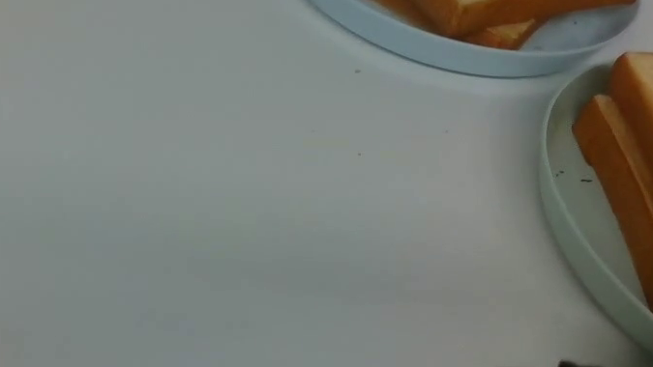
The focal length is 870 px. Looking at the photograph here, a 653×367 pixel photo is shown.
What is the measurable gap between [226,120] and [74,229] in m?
0.081

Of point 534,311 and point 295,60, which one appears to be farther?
point 295,60

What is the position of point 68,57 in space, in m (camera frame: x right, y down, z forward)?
(-0.098, -0.048, 0.326)

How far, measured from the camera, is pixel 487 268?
31.1 cm

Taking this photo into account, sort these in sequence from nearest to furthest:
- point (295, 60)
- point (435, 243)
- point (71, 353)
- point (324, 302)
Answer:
point (71, 353), point (324, 302), point (435, 243), point (295, 60)

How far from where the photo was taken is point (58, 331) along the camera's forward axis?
24.2 centimetres

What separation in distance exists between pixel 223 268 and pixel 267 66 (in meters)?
0.111

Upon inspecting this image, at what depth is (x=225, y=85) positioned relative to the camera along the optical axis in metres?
0.341

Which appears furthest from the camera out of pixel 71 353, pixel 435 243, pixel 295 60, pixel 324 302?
pixel 295 60

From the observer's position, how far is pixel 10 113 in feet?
0.974

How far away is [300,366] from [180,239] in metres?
0.058

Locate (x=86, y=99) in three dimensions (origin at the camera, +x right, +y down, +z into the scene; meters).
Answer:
(-0.087, -0.031, 0.313)

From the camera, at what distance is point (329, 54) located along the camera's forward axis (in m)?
0.374

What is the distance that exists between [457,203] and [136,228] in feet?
0.397

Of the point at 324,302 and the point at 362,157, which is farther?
the point at 362,157

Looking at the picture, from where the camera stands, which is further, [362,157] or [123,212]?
[362,157]

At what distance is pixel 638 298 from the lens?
1.045ft

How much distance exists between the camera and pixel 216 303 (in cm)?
26.6

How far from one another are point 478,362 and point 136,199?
0.121 metres

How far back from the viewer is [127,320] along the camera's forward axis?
0.252m

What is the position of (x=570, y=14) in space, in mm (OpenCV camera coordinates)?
(111, -78, 428)

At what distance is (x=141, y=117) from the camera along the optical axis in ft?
1.032

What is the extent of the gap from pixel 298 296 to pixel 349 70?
0.413 feet
